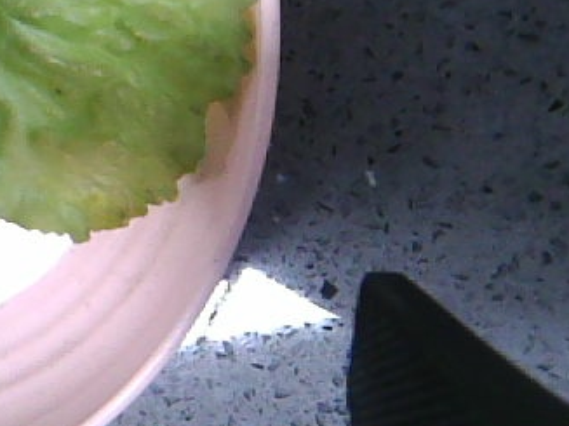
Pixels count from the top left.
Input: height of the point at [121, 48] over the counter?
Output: approx. 2.5 centimetres
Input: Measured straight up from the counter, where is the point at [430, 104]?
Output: approx. 0.0 centimetres
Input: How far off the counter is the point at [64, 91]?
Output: approx. 2.5 centimetres
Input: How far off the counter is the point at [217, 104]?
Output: approx. 2.0 centimetres
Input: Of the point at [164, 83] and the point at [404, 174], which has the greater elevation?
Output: the point at [164, 83]
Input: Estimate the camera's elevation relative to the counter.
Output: approx. 17.2 centimetres
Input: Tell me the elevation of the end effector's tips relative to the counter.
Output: approx. 5.9 centimetres
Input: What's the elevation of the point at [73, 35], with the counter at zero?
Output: approx. 2.5 centimetres
